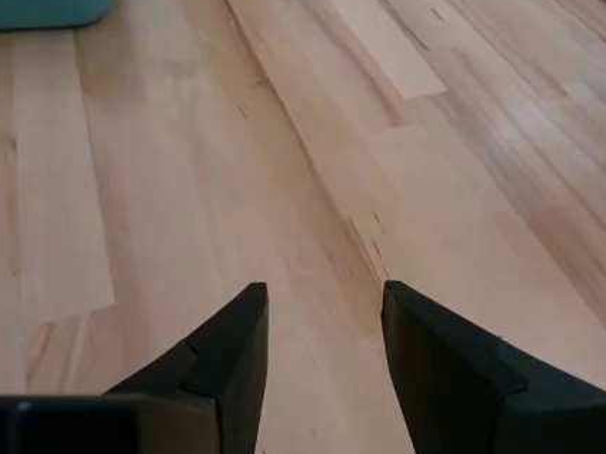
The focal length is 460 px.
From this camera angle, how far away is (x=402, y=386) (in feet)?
0.310

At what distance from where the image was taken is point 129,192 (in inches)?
11.23

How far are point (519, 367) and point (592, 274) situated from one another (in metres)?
0.258

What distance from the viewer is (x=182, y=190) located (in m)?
0.290

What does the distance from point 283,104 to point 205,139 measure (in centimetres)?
6.7

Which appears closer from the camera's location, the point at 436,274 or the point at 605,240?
the point at 436,274

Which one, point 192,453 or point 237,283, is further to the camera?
point 237,283

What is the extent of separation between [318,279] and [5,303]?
16.7 centimetres

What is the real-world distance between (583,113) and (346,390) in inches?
11.76

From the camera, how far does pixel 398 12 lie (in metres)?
0.432

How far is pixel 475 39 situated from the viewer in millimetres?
418

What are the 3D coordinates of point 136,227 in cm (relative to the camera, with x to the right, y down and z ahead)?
(-9.9, 0.0, 27.1)

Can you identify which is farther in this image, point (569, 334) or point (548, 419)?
point (569, 334)

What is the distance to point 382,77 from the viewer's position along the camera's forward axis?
374mm

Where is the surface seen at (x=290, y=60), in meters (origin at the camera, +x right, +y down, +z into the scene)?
(-0.010, -0.136, 0.376)

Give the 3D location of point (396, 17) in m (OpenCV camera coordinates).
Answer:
(0.086, -0.193, 0.427)

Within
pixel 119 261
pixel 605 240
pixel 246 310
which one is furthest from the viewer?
pixel 605 240

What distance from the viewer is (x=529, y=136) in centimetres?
34.8

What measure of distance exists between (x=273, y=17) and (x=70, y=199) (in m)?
0.243

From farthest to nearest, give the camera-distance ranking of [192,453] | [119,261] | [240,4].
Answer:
[240,4] → [119,261] → [192,453]

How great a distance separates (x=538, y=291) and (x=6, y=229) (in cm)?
31.0

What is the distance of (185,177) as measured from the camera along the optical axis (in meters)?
0.296

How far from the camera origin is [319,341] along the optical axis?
0.242 meters
